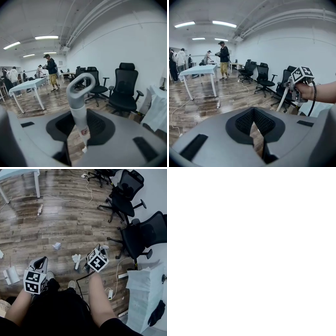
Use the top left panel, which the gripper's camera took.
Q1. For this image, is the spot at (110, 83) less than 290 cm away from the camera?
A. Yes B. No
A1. A

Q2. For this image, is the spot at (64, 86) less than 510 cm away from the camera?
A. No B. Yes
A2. B

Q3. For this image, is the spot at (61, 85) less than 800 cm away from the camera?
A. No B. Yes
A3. B

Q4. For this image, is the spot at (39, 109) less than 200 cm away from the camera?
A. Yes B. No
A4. A

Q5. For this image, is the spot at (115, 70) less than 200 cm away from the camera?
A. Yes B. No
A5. A

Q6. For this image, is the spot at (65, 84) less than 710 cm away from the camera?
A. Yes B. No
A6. A

